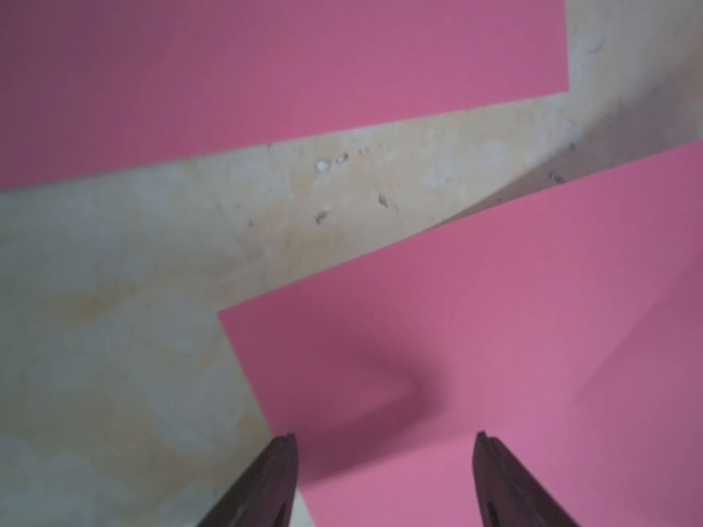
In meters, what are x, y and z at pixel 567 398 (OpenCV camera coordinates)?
(0.088, 0.051, 0.111)

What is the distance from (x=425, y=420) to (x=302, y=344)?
5.3 centimetres

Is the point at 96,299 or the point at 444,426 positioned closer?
the point at 96,299

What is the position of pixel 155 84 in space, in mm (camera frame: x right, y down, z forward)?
(-48, -41, 79)

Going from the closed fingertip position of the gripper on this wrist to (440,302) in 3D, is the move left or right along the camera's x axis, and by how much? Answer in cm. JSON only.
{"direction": "right", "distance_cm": 2.3}

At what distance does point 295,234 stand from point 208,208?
2.4 cm

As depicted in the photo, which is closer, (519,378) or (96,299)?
(96,299)

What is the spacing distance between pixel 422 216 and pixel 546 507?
7.6cm

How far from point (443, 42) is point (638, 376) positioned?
0.145m

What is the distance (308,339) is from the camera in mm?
93

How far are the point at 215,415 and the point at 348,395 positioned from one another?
41 millimetres

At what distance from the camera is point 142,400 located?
0.088 metres

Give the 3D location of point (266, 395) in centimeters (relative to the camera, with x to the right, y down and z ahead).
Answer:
(-2.6, 3.9, 9.3)

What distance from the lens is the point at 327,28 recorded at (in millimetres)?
84

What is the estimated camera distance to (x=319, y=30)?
0.084 meters

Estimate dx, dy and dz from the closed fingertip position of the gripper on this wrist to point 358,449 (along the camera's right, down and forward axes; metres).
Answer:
(-0.005, 0.006, 0.007)

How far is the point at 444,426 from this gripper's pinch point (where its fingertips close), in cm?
3.0

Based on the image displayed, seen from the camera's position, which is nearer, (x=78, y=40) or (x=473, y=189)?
(x=78, y=40)

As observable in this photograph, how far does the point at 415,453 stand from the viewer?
105 mm

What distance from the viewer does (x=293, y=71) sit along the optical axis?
3.30 inches

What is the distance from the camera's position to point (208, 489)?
94mm

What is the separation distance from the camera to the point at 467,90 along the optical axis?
0.307 ft

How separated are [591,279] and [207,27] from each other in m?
0.145

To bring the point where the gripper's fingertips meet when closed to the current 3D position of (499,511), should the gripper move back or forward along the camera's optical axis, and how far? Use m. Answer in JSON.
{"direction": "back", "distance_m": 0.024}

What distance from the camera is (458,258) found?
3.90 inches
